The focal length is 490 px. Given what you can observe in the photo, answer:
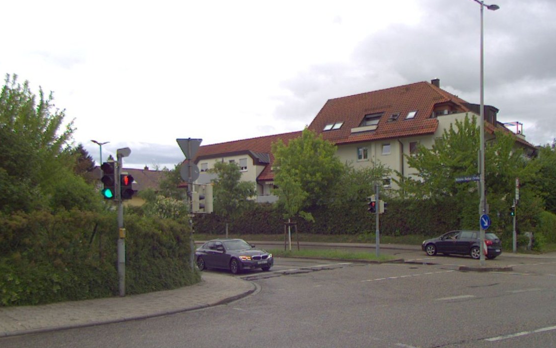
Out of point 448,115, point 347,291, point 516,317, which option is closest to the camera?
point 516,317

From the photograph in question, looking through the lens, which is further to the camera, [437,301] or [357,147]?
[357,147]

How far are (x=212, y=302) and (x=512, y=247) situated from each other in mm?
25678

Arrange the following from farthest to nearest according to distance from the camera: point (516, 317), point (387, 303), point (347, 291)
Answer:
point (347, 291) → point (387, 303) → point (516, 317)

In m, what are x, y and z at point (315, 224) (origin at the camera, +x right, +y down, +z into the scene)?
(3.14, 4.13, 42.04)

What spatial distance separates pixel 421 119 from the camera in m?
43.5

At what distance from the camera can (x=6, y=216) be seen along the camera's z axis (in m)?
9.05

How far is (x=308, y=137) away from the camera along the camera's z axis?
44030 millimetres

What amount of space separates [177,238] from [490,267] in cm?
1193

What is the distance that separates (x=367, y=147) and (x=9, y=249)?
3983 centimetres

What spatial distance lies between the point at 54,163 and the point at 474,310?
40.0 feet

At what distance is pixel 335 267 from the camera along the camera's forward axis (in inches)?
764

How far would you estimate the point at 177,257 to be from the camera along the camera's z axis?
13.6 m

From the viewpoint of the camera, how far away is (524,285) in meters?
13.2

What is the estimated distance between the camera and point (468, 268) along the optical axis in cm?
1888

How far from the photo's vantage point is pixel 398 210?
36548 millimetres

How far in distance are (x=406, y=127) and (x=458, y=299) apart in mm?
34327

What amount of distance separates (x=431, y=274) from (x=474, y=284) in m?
2.81

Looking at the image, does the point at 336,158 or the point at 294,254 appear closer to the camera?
the point at 294,254

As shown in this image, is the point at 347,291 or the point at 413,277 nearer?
the point at 347,291

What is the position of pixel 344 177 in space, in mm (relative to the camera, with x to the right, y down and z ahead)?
(5425, 316, 40652)

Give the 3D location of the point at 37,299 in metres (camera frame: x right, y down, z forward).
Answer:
(-4.73, 2.35, 9.29)

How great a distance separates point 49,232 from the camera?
32.3 ft
